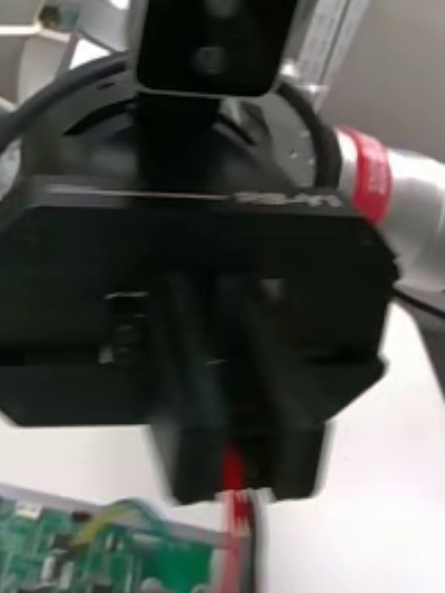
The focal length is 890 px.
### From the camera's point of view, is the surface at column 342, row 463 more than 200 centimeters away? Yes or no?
no

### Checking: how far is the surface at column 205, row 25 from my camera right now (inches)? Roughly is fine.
approx. 9 inches

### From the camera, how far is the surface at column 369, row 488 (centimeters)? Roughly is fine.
approx. 79 centimeters

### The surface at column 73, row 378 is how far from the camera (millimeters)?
approx. 246 millimeters

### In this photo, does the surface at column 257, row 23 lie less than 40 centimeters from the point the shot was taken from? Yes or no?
yes

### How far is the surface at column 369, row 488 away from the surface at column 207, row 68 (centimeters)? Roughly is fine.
approx. 61 centimeters

